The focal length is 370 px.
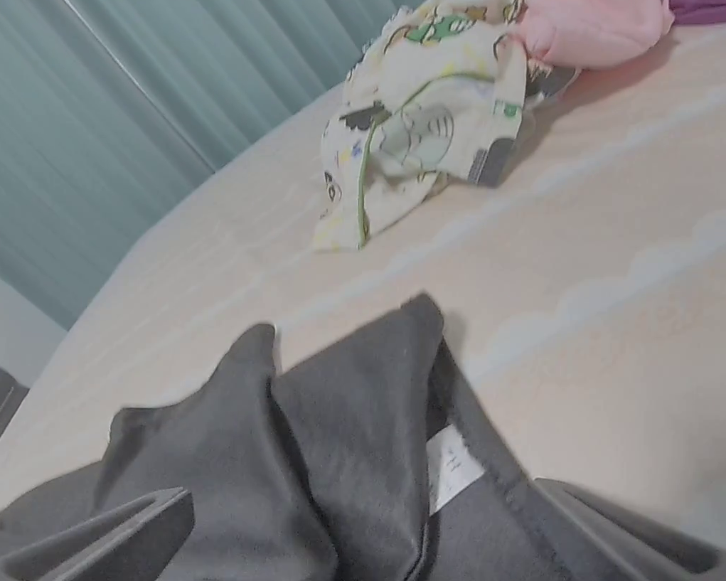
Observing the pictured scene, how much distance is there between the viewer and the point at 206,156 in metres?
1.476

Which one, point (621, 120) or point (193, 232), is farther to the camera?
point (193, 232)

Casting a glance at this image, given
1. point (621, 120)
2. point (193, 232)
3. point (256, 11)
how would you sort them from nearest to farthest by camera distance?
point (621, 120) < point (193, 232) < point (256, 11)

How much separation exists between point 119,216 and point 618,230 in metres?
2.008

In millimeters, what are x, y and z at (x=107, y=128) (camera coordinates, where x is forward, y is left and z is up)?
(1335, 1109, 723)

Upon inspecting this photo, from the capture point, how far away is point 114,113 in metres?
1.302

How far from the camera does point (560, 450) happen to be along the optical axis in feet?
0.293

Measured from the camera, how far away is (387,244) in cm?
21.2

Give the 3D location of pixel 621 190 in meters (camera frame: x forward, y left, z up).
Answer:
(0.140, -0.112, 0.044)

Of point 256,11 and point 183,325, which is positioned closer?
point 183,325

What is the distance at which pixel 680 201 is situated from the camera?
11.7 cm

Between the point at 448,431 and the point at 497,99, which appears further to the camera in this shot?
the point at 497,99

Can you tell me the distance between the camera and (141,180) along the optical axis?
4.958ft

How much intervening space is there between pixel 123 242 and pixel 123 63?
896 mm

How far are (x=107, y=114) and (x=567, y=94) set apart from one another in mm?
1755

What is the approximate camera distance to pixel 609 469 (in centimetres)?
7.8

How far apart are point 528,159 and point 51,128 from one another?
1.978 metres

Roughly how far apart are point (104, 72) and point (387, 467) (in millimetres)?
1791

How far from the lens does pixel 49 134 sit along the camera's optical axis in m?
1.297

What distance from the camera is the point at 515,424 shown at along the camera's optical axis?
0.335 feet

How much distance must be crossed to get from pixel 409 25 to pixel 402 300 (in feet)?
0.858

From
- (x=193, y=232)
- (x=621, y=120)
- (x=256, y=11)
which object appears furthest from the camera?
(x=256, y=11)

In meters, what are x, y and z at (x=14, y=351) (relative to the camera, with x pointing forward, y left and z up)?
(1.639, 2.069, -0.341)
